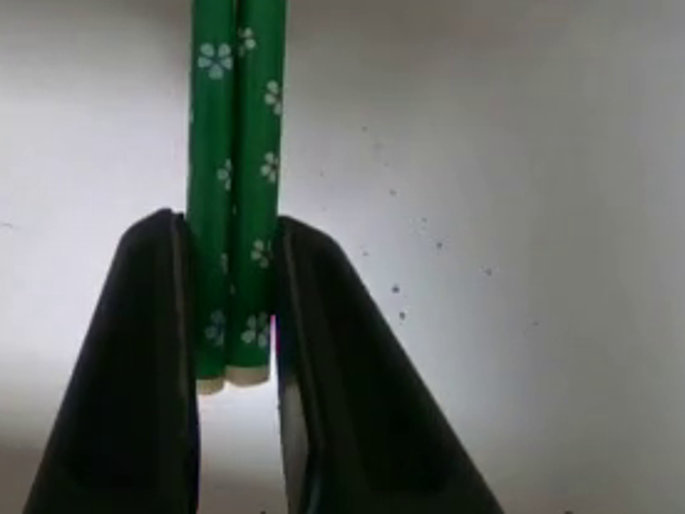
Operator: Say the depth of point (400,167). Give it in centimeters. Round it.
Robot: Roughly 17 cm.
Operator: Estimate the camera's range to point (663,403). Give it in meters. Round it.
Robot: Roughly 0.20 m.
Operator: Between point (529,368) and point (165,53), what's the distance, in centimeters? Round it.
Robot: Roughly 11 cm.
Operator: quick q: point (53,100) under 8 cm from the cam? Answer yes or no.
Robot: No.
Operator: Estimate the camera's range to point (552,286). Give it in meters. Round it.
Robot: Roughly 0.18 m.
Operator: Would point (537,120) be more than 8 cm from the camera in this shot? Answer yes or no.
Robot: Yes.
